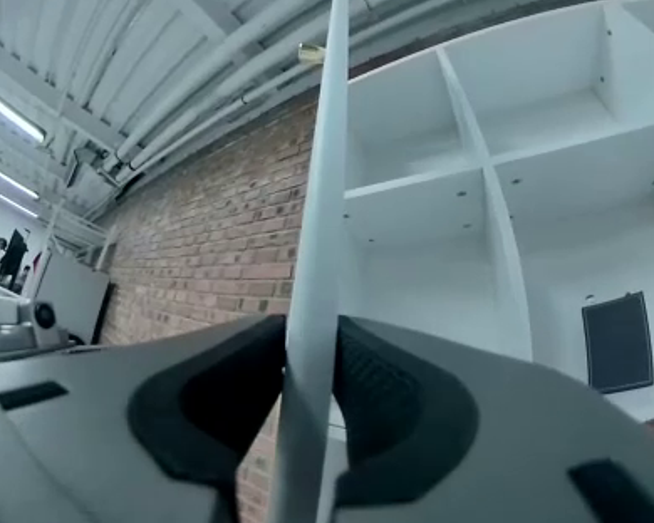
- range to the surface at (99,165): 2.19 m
- the surface at (145,114) / the surface at (104,144) distance: 0.67 m
- the surface at (145,114) to the surface at (468,66) depth separation: 1.31 m
- spatial distance the surface at (468,66) to the surface at (327,245): 0.58 m
- the surface at (165,258) depth from viewpoint: 1.32 m
- depth at the surface at (104,144): 1.86 m
